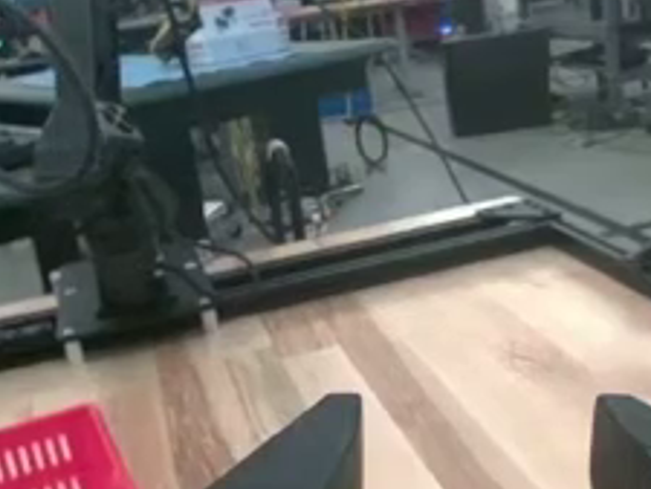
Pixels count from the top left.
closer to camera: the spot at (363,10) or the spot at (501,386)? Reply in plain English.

It looks like the spot at (501,386) is nearer.

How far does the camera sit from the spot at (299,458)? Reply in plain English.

It's 9 centimeters away.

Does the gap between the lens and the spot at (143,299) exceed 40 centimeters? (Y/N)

Y

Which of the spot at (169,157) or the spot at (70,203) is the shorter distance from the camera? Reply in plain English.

The spot at (70,203), by the look of it.

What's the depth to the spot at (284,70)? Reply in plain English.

The depth is 130 centimeters.

